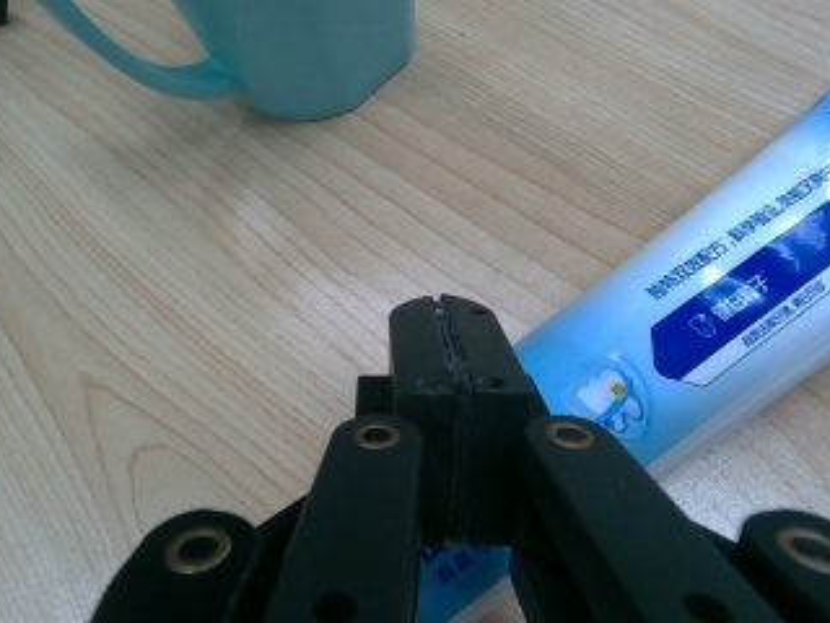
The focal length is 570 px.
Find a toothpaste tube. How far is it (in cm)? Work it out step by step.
Position in the image: (794, 260)
Edges: (700, 202), (827, 359)
Apparent size = √((827 − 700)² + (359 − 202)²) = 202 px
Actual size ≈ 4.3 cm
Distance from the camera = focal length × actual size / apparent size = 570 × 4.3 / 202 = 12.1 cm
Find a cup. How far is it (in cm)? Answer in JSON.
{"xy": [302, 55], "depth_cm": 16.9}
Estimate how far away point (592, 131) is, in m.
0.174
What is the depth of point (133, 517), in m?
0.145
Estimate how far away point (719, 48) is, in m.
0.180
